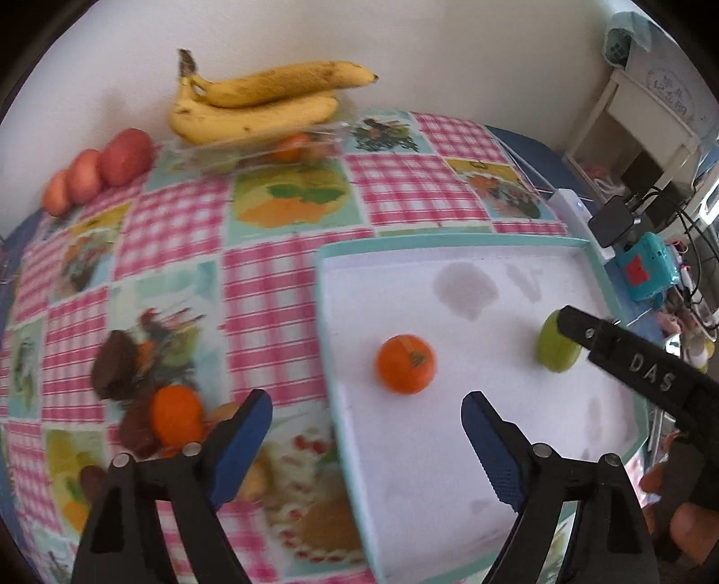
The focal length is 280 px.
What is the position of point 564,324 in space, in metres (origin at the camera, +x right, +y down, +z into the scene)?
(0.124, 0.005, 0.139)

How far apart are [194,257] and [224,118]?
12.8 centimetres

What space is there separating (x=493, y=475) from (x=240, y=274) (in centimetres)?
19.6

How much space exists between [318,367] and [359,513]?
94mm

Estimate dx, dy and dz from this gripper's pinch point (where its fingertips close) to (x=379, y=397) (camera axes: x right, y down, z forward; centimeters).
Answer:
(0.9, 1.6, 3.6)

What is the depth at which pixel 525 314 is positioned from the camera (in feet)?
0.669

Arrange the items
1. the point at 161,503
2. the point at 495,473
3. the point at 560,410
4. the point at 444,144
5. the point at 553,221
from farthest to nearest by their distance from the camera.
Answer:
the point at 444,144 → the point at 553,221 → the point at 560,410 → the point at 161,503 → the point at 495,473

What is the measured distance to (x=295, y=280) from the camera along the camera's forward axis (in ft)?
0.631

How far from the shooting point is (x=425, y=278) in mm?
203

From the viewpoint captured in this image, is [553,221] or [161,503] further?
[553,221]

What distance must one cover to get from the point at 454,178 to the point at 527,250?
0.114 metres

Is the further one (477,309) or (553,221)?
(553,221)

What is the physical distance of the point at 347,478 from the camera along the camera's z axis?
0.123 metres

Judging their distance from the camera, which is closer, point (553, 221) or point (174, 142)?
point (174, 142)

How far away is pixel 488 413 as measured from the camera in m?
0.087

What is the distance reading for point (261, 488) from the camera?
13.1 centimetres

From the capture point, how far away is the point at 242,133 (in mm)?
182

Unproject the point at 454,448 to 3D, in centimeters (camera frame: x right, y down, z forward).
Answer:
(5.9, 8.6, 15.8)

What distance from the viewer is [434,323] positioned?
190mm

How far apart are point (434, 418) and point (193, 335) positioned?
0.570 ft

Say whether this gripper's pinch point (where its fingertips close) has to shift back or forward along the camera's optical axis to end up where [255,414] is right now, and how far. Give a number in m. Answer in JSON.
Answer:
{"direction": "back", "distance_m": 0.039}

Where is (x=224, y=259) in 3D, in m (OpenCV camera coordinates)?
(-0.108, -0.043, 0.190)

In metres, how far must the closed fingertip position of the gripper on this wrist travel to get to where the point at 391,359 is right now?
0.027

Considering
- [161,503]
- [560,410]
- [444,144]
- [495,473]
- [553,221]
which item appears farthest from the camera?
[444,144]

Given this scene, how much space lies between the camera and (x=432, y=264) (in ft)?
0.684

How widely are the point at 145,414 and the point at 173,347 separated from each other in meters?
0.056

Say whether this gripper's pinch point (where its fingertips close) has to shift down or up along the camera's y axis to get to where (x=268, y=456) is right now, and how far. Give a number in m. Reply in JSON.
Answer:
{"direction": "down", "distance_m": 0.051}
